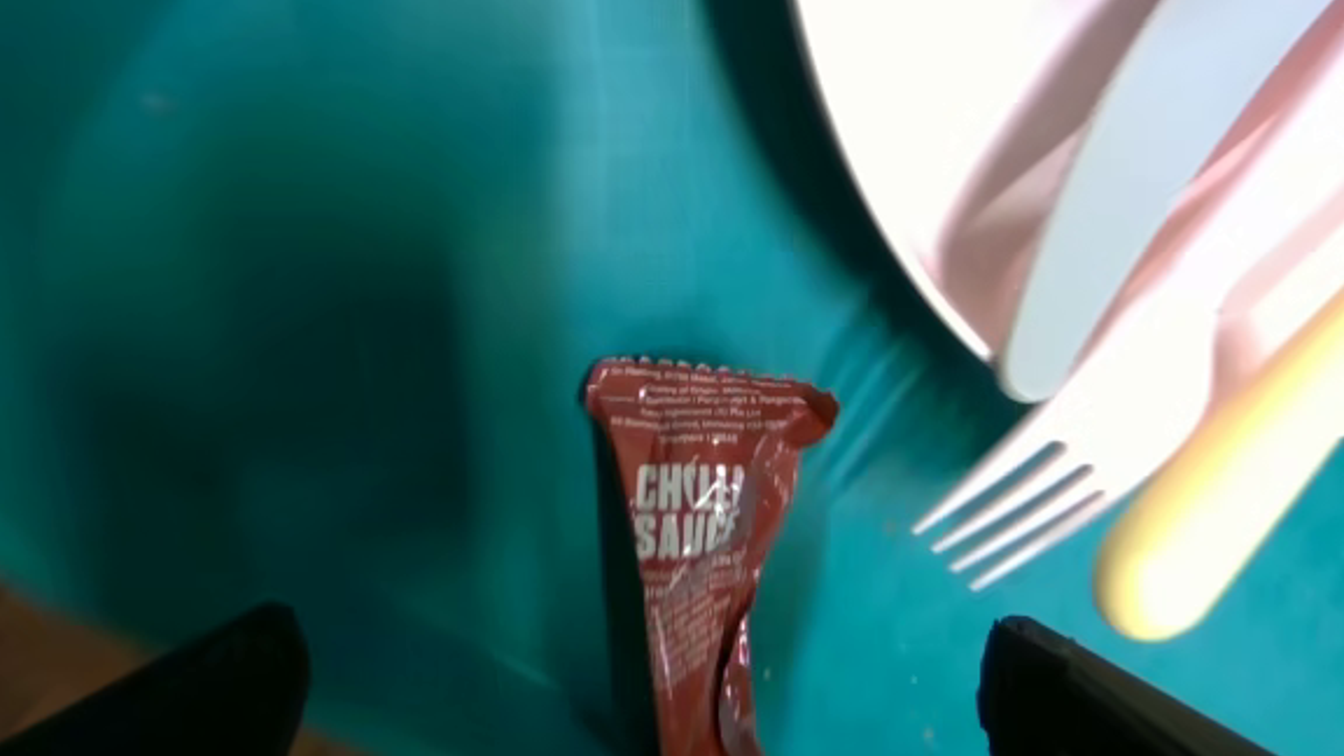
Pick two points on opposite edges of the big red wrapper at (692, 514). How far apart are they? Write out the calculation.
True size ≈ 5.5 cm
Opposite edges: (658, 728), (716, 369)
Size in the image = sqrt((716 - 658)^2 + (728 - 369)^2) = 364 px
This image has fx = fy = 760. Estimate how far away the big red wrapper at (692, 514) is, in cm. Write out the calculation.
Distance = focal length * true size / size in the image = 760 * 5.5 / 364 = 11.5 cm
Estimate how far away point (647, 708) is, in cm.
13.5
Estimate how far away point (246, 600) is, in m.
0.110
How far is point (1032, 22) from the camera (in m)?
0.104
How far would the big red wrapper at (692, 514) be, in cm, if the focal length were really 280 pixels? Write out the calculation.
Distance = focal length * true size / size in the image = 280 * 5.5 / 364 = 4.2 cm
